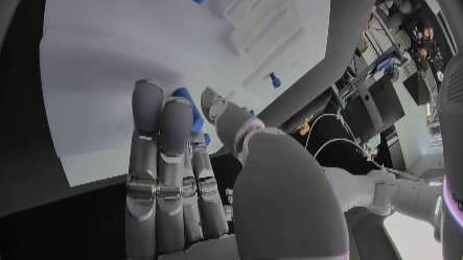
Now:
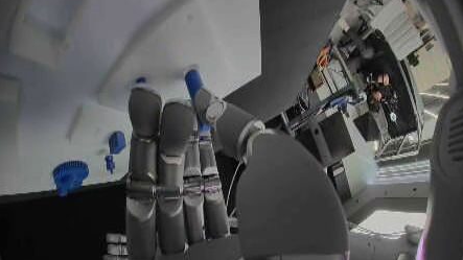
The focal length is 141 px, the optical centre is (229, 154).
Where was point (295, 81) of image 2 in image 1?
[344, 57]
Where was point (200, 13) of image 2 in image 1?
[302, 35]
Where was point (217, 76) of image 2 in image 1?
[301, 65]
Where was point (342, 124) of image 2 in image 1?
[390, 88]
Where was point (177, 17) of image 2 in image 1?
[293, 38]
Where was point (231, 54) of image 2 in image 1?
[310, 51]
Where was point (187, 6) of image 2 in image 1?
[298, 33]
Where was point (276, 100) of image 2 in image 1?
[330, 74]
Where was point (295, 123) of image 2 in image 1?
[345, 92]
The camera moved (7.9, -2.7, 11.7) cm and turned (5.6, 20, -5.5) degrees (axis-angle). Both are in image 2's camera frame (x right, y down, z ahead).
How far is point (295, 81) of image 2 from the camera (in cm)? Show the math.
Same point in image 1: (344, 57)
Lens distortion: too large to triangulate
Depth: about 31.6 cm
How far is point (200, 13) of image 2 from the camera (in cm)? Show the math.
Same point in image 1: (302, 35)
Lens distortion: too large to triangulate
Depth: about 8.6 cm
